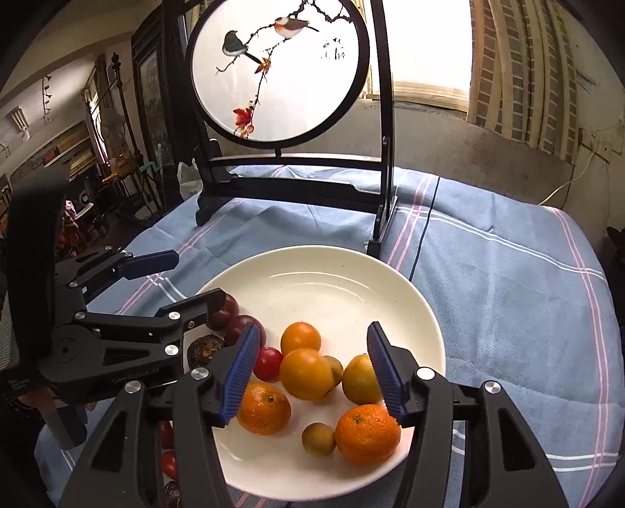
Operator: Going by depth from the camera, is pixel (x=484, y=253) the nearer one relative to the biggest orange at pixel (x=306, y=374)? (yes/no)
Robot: no
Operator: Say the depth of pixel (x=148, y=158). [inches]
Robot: 57 inches
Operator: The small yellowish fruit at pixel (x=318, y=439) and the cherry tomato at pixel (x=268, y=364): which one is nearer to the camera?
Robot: the small yellowish fruit
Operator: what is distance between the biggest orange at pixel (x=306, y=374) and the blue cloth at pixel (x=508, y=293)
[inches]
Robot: 10 inches
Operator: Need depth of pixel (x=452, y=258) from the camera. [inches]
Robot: 11 inches
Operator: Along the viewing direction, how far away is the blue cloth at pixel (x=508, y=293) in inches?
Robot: 9 inches
